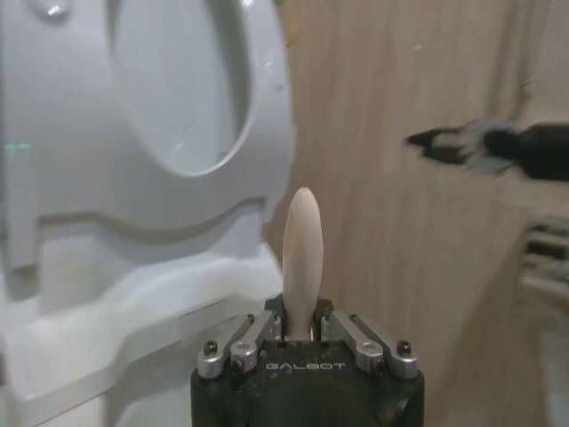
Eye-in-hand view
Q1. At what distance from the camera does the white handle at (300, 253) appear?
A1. 16.4 cm

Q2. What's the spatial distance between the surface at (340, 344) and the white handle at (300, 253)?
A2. 4.5 cm

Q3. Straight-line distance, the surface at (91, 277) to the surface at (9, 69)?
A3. 17.8 cm

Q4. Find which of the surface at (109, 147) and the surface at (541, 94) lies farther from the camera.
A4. the surface at (541, 94)

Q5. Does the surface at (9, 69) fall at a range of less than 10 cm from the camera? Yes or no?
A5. no

